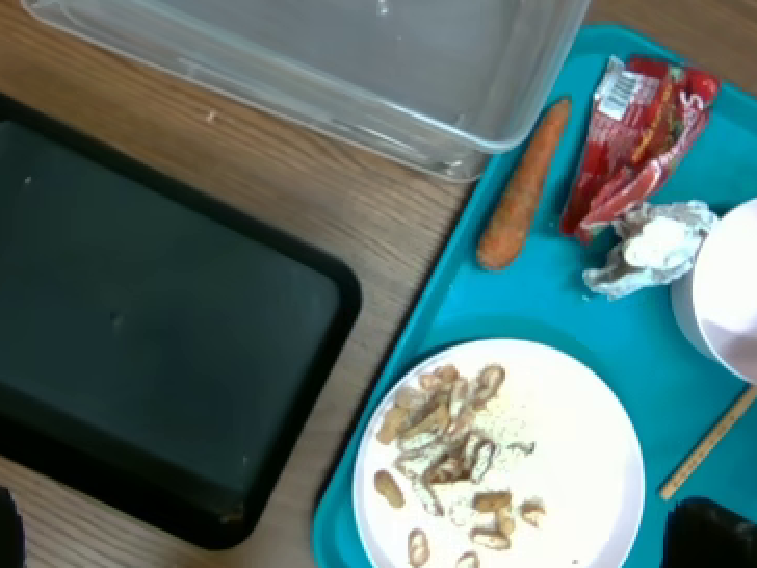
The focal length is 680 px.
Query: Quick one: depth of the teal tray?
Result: 46.2 centimetres
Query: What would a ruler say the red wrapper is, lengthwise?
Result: 11.7 centimetres
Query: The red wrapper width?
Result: 5.7 centimetres
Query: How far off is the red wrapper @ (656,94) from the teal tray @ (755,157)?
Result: 9.1 centimetres
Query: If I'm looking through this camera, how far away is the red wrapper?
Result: 43.7 centimetres
